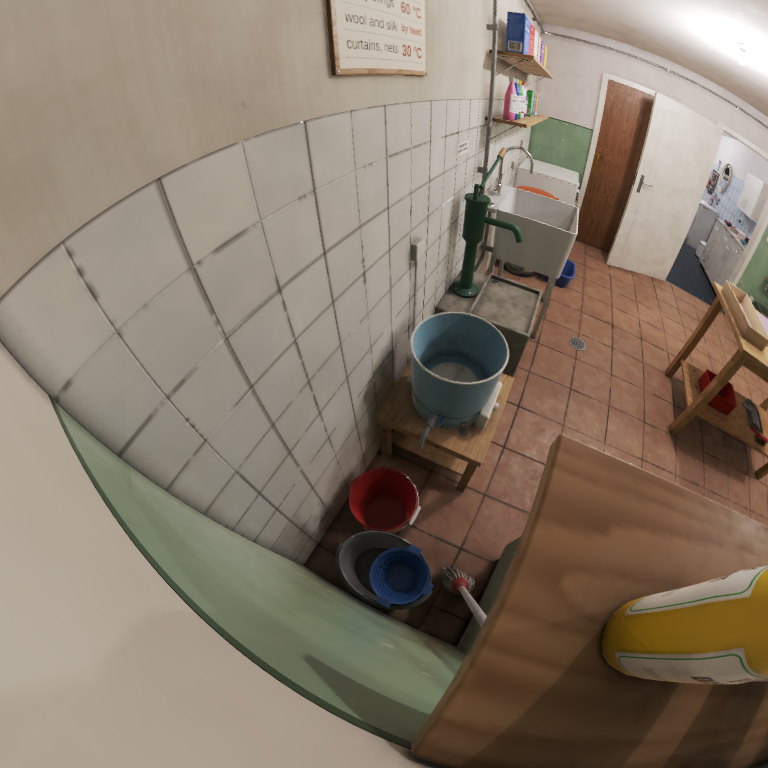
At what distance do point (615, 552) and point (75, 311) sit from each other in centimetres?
56.2

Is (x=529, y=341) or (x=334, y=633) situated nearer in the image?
(x=334, y=633)

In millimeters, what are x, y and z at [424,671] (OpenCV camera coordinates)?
(57, 403, 335)

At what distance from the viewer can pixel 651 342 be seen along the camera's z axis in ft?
7.03

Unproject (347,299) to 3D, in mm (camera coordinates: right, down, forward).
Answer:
(-98, -227, 861)

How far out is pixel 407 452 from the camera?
5.542 ft

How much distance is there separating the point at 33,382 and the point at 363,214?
76.8 centimetres

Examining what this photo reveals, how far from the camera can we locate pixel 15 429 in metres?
0.12

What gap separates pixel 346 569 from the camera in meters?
1.17

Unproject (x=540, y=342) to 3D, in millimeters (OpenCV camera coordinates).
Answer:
(1112, -295, 2148)

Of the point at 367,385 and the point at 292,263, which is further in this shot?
the point at 367,385

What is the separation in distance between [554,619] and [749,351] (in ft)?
6.54

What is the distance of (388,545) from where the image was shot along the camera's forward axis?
1321 mm

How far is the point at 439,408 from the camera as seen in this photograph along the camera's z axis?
121.5cm

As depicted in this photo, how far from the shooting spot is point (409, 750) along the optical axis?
0.319ft

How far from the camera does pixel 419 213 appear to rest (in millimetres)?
1040

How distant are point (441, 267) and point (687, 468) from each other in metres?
2.04

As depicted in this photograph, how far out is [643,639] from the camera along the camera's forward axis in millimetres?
82

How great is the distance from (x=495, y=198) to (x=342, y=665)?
2198 millimetres

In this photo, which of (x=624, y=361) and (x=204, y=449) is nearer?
(x=204, y=449)

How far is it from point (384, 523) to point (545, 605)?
1.43 meters

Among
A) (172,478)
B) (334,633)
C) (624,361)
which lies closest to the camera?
(334,633)

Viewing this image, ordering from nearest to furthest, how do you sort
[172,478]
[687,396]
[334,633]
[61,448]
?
[61,448]
[334,633]
[172,478]
[687,396]
